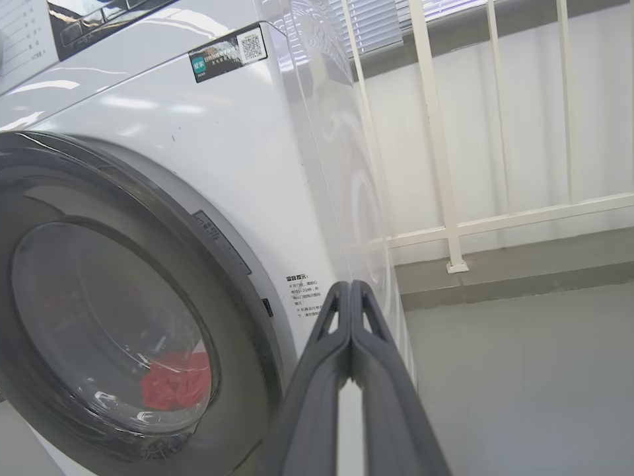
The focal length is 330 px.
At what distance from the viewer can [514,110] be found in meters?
0.938

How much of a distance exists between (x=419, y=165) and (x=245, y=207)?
87.1 centimetres

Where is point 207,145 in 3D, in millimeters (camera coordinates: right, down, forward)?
(-93, -79, 279)

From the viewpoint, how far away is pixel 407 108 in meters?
0.989

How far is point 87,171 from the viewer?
10.60 inches

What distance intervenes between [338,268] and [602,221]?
1.197 meters

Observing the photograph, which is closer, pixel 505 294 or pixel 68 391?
pixel 68 391

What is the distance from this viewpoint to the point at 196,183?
29.4 cm

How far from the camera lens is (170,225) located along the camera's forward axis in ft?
0.864

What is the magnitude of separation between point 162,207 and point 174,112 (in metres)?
0.084

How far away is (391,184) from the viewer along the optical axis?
3.536ft

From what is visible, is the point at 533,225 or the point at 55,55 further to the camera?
the point at 533,225

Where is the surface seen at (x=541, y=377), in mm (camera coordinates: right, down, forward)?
(490, 306, 663)

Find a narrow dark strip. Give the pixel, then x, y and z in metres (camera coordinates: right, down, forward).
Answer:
[222, 243], at (-0.080, 0.005, 0.279)

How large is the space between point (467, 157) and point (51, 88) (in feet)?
3.378

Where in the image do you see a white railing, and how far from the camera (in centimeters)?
(439, 132), 91.3 centimeters

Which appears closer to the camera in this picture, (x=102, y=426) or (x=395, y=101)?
(x=102, y=426)

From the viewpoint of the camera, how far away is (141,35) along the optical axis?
267 mm

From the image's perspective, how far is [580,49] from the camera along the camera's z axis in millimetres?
853
